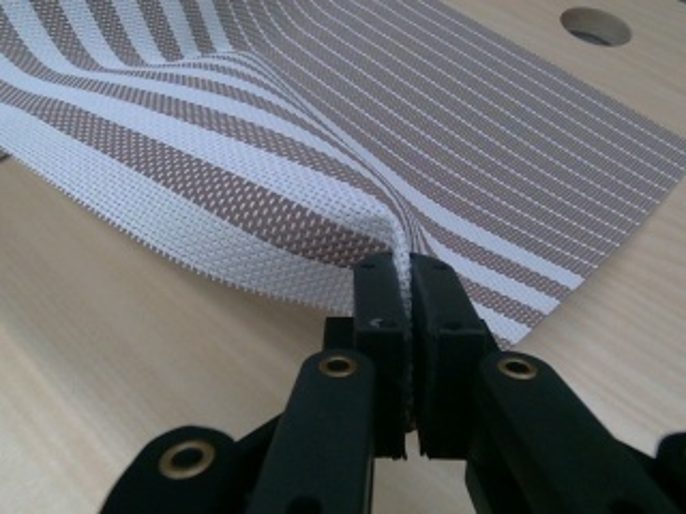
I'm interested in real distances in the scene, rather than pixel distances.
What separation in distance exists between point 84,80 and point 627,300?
10.16 inches

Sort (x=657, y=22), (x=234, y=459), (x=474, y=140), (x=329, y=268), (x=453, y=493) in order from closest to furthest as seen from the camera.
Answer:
(x=234, y=459) → (x=329, y=268) → (x=453, y=493) → (x=474, y=140) → (x=657, y=22)

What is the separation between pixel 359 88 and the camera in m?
0.266

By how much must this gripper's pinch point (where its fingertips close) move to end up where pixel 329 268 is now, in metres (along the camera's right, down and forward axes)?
(-0.015, -0.003, 0.017)

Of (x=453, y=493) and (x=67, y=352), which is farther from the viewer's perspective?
(x=67, y=352)

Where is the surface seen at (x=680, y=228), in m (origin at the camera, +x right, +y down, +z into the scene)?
(0.165, -0.014, 0.223)

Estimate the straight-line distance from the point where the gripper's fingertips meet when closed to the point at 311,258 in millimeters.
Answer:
24

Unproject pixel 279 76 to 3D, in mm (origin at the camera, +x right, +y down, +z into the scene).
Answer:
(-36, -104, 267)

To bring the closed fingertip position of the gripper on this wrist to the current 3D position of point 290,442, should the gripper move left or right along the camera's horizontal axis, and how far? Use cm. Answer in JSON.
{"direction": "left", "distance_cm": 1.7}

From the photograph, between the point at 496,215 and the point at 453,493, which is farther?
the point at 496,215

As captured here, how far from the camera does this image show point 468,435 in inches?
2.99

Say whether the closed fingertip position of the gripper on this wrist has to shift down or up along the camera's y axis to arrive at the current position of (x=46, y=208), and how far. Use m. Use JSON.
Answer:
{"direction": "up", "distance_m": 0.028}

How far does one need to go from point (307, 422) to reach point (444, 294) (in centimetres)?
3.9

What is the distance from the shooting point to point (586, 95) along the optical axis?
27.5cm

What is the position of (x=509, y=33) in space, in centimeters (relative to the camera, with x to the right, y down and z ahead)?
(11.1, -15.0, 30.8)

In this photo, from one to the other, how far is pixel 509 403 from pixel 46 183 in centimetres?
23.2

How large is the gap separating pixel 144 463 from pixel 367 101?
23.6cm

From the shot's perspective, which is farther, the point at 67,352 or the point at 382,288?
the point at 67,352

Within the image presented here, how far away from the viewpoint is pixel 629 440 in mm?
167

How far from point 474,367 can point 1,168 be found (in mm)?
243

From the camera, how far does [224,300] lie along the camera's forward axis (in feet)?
0.619

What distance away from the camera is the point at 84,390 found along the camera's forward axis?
168mm

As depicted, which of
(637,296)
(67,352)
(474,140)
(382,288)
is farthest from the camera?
(474,140)

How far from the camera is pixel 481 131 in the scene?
0.251 metres

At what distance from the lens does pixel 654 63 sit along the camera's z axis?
0.980 ft

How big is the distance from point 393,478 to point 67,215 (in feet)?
0.579

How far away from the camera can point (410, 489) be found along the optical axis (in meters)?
0.155
